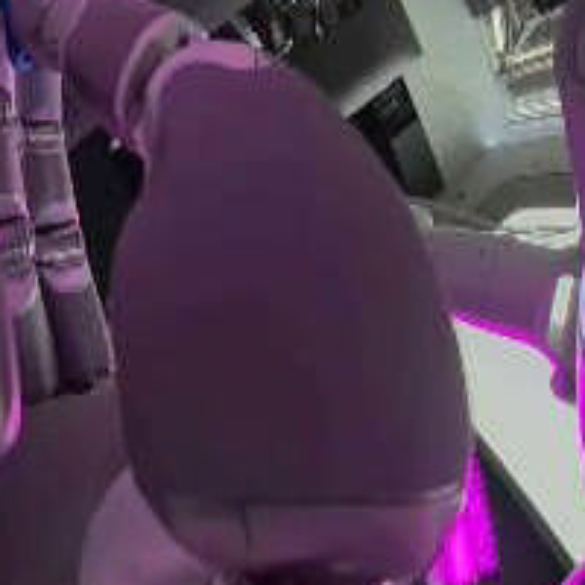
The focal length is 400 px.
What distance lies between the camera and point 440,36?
9.620 ft

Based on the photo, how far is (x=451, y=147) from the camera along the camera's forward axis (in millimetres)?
3240

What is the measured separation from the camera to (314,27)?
53.53 inches

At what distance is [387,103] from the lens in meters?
3.041

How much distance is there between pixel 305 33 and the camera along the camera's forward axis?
1.375 m

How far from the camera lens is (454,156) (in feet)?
10.707
